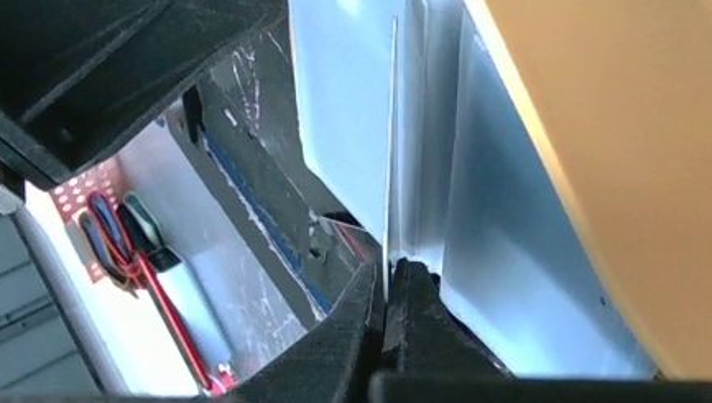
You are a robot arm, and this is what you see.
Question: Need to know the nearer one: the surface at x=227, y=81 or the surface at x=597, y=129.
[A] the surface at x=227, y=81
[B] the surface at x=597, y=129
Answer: [B] the surface at x=597, y=129

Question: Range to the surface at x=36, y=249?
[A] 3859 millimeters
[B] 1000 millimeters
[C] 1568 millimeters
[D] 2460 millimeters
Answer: [D] 2460 millimeters

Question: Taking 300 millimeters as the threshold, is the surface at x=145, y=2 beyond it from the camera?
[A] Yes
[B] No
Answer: [B] No

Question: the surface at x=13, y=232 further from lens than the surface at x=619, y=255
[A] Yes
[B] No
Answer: [A] Yes

